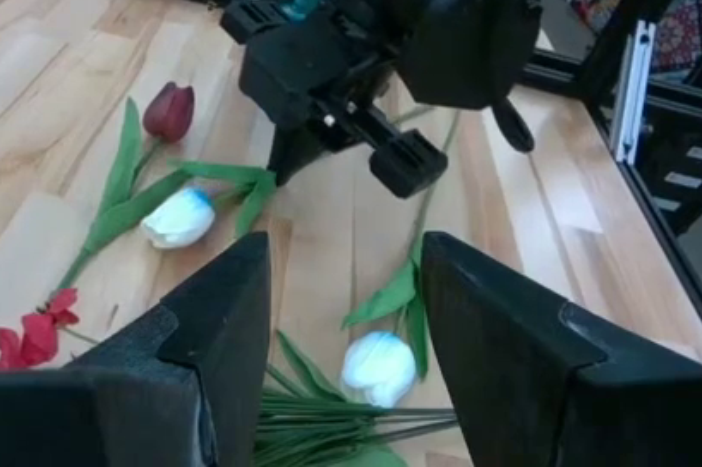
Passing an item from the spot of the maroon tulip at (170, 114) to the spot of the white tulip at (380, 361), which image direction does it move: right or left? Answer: Right
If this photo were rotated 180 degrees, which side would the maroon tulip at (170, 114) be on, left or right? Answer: Right
